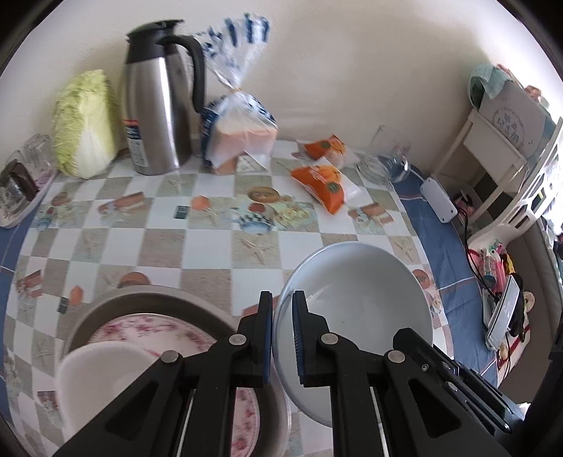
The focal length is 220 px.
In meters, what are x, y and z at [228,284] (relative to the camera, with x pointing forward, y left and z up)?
(0.256, 0.065, -0.069)

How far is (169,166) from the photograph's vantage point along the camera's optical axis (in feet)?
1.14

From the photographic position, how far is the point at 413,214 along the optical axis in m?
0.41

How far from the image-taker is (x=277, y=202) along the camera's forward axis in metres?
0.35

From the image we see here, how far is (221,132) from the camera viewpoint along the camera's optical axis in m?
0.29

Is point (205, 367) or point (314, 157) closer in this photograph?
point (205, 367)

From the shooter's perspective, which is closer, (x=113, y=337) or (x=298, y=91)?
(x=113, y=337)

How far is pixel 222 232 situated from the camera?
299 millimetres

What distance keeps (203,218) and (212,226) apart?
0.86 inches

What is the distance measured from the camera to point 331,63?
1.130ft

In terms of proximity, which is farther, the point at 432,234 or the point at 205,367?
the point at 432,234

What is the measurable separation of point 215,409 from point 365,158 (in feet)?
1.65

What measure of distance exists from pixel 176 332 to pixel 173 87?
33.5 centimetres

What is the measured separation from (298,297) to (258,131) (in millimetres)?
277

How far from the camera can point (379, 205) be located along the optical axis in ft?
1.33

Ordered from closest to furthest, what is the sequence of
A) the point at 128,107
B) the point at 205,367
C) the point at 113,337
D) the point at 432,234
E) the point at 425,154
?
the point at 205,367, the point at 113,337, the point at 128,107, the point at 432,234, the point at 425,154

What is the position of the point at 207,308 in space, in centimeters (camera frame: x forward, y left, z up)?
(17.4, 6.5, -7.0)

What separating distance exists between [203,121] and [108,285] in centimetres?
28.7

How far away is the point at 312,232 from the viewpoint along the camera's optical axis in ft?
1.08

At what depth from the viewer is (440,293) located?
306mm

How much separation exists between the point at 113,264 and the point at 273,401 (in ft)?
0.86

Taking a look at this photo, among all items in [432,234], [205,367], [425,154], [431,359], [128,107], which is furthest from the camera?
[425,154]

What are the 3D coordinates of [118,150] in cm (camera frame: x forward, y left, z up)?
(34.0, 33.9, 17.0)
